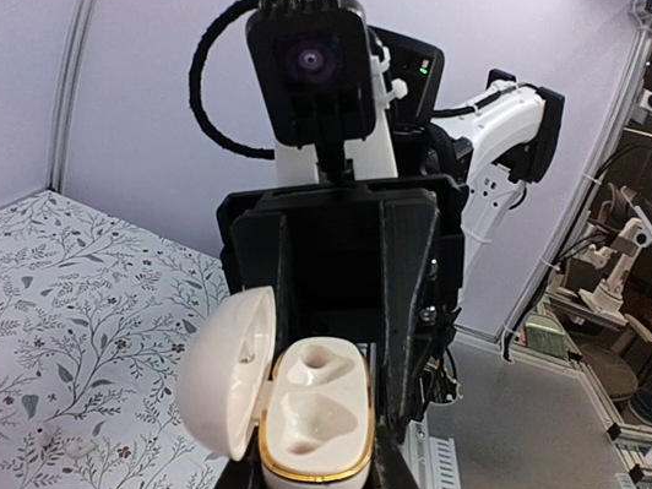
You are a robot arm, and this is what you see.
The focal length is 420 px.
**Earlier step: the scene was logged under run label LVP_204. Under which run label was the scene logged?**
Run label LVP_204

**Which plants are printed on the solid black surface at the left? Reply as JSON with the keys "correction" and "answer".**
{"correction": "The surface at the left is not solid black; it is whitish with a printed pattern.", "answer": "Leafy sprigs with small flowers or berries; the plant species can't be told."}

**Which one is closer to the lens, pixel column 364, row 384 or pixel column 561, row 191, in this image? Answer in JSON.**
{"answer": "pixel column 364, row 384"}

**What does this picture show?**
A black robot gripper with a camera mounted above it is at a small open white case with a gold-coloured rim, with white robot arms and a leaf-patterned surface in view.

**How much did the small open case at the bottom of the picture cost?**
The photo can't show what the case cost.

